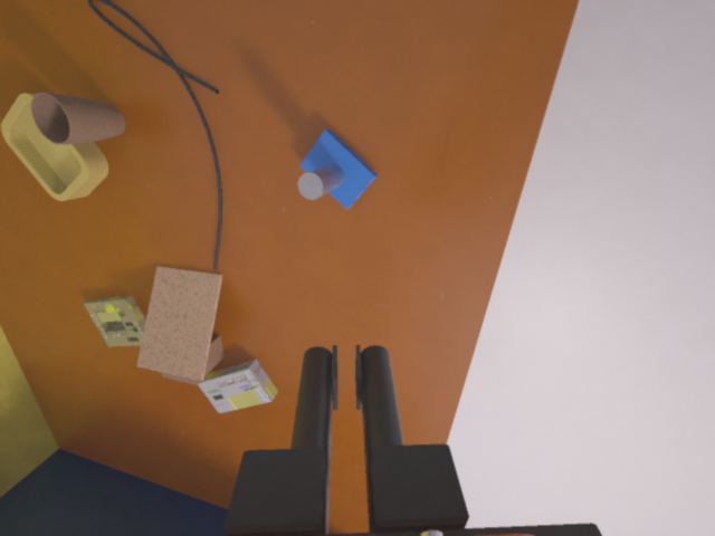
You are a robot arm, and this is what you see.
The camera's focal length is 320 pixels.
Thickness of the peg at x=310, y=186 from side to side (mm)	24
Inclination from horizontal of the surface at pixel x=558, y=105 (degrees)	0
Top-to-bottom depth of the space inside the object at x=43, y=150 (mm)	21
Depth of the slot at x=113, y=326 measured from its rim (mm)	12
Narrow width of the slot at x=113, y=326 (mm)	20
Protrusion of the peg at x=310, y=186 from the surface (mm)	65
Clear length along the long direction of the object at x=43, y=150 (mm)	95
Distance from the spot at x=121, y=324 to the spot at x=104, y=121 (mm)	343
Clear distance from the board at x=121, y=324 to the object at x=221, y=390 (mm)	102
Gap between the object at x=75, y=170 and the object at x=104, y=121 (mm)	27
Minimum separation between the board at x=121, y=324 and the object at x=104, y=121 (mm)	241
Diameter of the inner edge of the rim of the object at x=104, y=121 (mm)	46
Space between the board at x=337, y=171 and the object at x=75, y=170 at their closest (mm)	281
